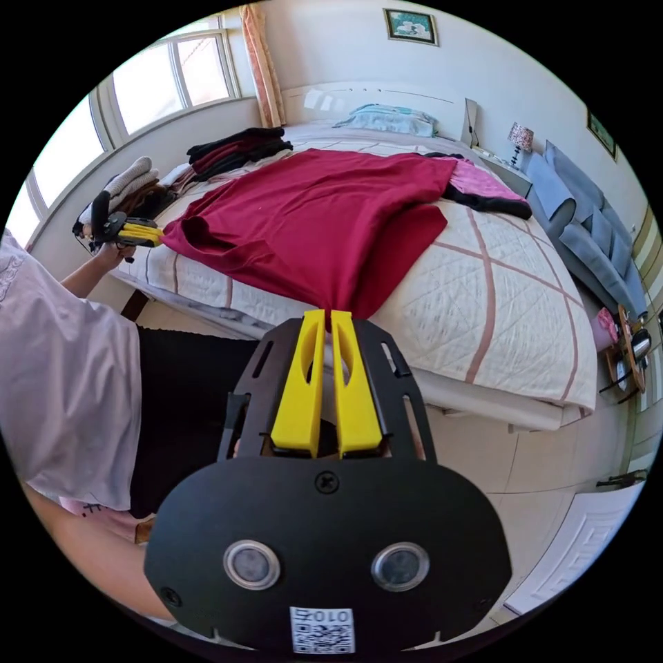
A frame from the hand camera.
Q1. Which sits further from the lens, point (458, 262) or point (451, 400)?
A1. Point (451, 400).

Q2. Need the camera-distance difference: point (164, 382) minus point (457, 296).
A2. Approx. 4.6 cm.

Q3. What's nearer the camera in this picture, point (384, 291) or point (360, 425)?
A3. Point (360, 425).

Q4. Determine whether point (425, 361) is located at a distance greater than 10 cm from the camera. (yes/no)
A4. Yes.

Q5. What's the as-the-crow-flies distance from point (360, 425) to point (451, 400)?
A5. Approx. 29.0 cm.

Q6. Distance from point (457, 296) to point (384, 291)?
A6. Approx. 9.2 cm.

